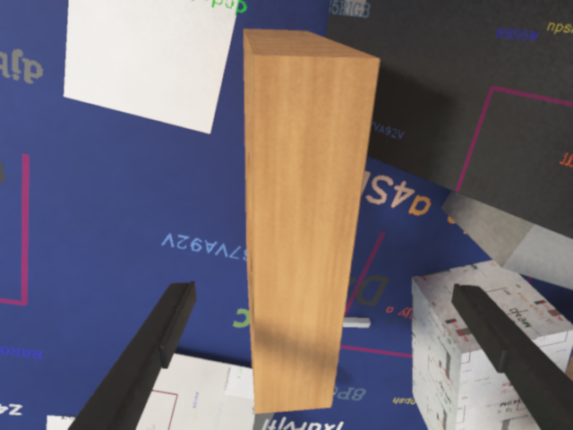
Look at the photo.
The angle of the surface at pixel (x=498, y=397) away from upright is 90°.
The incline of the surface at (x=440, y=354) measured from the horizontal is 90°.
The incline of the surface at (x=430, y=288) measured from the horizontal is 90°.
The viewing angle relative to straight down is 29°.
